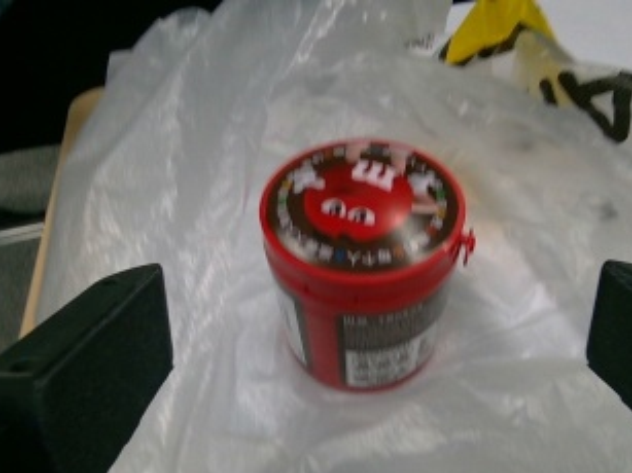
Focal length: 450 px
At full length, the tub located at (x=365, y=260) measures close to 9 cm.
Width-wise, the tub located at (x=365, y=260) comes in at 6 cm.
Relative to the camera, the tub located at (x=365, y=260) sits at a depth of 13 cm.
